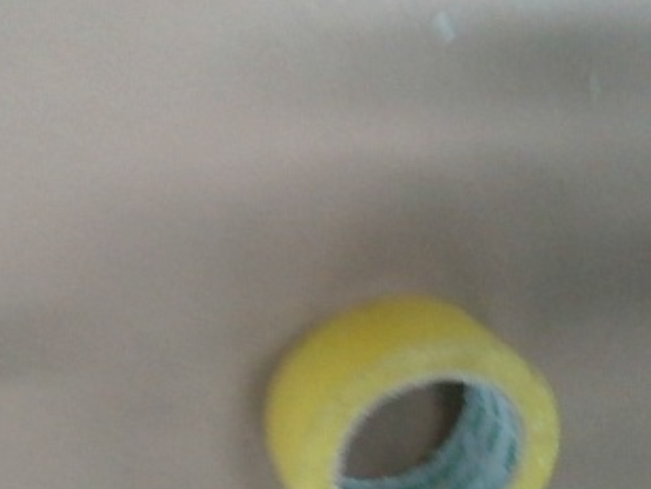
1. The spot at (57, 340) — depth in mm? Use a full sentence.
The depth of the spot at (57, 340) is 312 millimeters.
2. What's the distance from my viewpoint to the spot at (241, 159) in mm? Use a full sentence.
Relative to the camera, the spot at (241, 159) sits at a depth of 314 millimeters.
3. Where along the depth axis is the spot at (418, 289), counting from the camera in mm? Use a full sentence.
The camera depth at the spot at (418, 289) is 352 millimeters.
